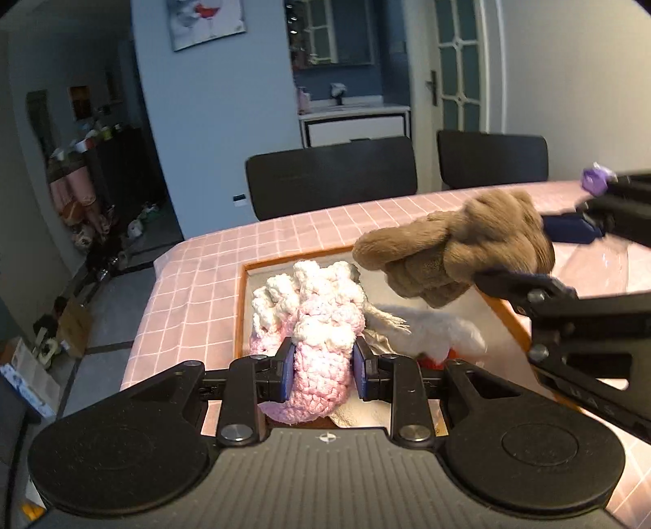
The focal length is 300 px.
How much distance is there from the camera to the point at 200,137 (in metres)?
1.432

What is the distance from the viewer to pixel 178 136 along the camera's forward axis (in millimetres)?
1392

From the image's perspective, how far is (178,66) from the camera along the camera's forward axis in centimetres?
116.1

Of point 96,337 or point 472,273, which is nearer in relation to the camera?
point 472,273

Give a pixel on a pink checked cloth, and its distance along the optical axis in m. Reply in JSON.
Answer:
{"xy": [195, 276], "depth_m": 0.450}

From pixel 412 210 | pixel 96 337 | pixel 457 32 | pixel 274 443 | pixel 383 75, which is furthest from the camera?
pixel 383 75

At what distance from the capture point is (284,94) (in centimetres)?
140.0

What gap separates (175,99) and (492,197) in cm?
170.7

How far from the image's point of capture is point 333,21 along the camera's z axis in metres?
1.545

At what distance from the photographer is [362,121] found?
162.6cm

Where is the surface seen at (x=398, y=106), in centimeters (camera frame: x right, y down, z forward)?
(42.2, -102.8, 164.5)

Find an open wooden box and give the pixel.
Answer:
(240, 309)

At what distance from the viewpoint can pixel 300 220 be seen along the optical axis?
0.568m

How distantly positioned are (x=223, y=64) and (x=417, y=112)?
1131mm

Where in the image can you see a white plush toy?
[431,329]

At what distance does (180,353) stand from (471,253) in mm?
329

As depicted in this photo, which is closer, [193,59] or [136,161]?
[193,59]

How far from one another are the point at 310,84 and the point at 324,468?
219.4 cm

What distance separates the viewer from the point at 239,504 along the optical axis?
1.64 inches

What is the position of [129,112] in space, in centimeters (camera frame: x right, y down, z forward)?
(-218.1, -175.0, 244.0)
